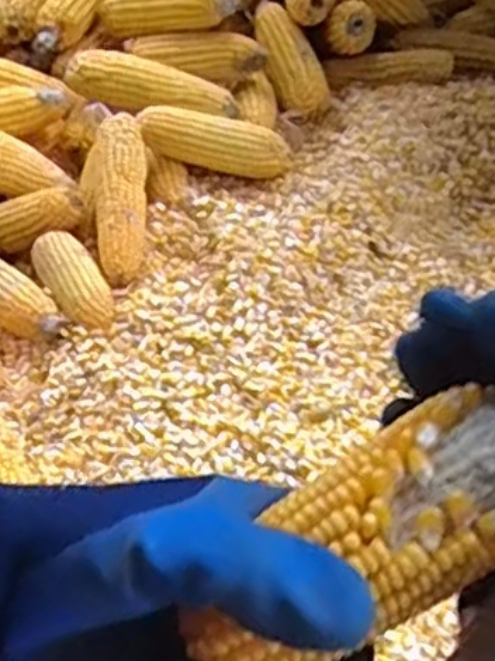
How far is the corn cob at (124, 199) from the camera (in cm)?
87.8
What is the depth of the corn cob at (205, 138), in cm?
91.8
